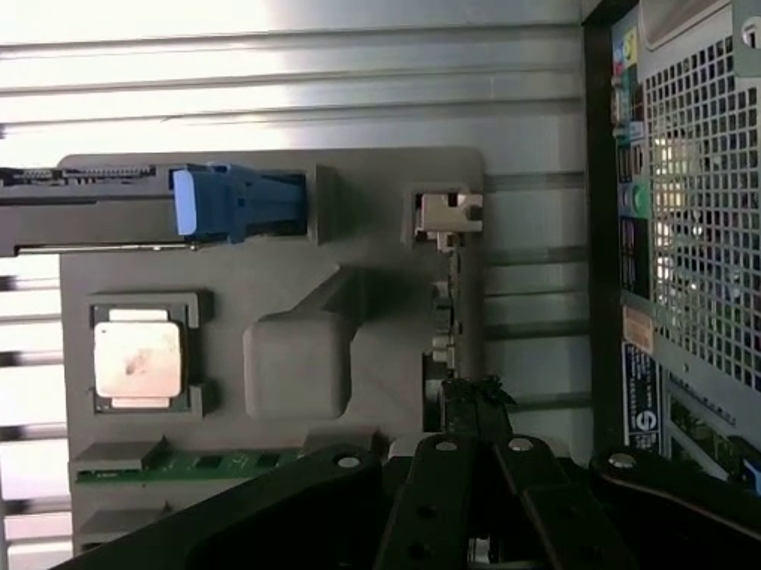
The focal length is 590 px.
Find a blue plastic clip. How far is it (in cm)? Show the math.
Pixel: (238, 204)
Opposite edges: (238, 166), (238, 241)
Apparent size = 241 − 166 = 75 px
True size ≈ 2.3 cm
Depth = focal length × true size ÷ apparent size = 590 × 2.3 ÷ 75 = 18.1 cm
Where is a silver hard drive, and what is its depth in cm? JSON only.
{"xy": [74, 204], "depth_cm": 15.4}
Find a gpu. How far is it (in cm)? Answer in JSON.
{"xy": [444, 331], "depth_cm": 23.7}
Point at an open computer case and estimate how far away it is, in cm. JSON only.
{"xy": [703, 196], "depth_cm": 20.7}
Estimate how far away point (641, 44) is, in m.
0.257
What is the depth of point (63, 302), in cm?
30.1
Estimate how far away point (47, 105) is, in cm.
30.7
